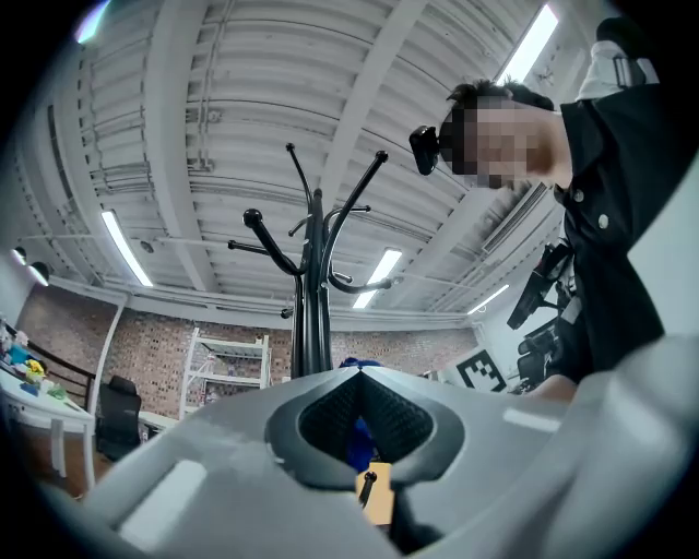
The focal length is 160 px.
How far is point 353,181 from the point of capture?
1.556 meters

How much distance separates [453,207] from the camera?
6.227 feet

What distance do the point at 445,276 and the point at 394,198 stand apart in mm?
2097

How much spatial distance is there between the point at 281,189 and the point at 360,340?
277.6 centimetres

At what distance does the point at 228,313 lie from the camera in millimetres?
2414

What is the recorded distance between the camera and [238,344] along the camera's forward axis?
1747 mm

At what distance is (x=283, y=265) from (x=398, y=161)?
1.823m

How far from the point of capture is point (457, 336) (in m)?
4.127

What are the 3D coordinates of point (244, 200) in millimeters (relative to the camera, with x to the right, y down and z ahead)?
(-1240, -949, 1497)

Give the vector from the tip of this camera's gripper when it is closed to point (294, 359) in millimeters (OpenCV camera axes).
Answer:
(-82, 36, 72)

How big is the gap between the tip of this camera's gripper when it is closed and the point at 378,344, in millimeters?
3310

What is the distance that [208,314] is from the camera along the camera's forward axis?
224.2 centimetres

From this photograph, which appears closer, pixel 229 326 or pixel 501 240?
pixel 501 240

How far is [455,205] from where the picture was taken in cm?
187.0

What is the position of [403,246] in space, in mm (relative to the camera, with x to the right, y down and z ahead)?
(704, -593, 2370)

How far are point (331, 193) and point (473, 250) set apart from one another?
2.650m

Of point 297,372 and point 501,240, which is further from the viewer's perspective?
point 501,240

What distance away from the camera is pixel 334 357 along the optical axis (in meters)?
2.739

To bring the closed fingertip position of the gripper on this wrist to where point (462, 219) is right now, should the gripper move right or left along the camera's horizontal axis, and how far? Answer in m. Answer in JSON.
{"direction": "right", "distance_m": 1.357}

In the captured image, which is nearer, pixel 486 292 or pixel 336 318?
pixel 336 318

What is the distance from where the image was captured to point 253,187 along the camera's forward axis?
1.412 m

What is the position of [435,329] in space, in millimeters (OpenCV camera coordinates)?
(2038, 1121, 3959)

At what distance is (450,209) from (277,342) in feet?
10.836

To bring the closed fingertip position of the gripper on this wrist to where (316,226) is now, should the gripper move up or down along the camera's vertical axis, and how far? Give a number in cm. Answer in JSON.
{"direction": "up", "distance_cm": 17.2}

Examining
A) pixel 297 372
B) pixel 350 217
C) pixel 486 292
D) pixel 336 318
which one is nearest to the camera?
pixel 297 372

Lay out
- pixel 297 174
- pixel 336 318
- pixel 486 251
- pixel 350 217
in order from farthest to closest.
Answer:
pixel 336 318 → pixel 486 251 → pixel 350 217 → pixel 297 174

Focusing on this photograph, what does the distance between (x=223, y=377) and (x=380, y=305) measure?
114.21 inches
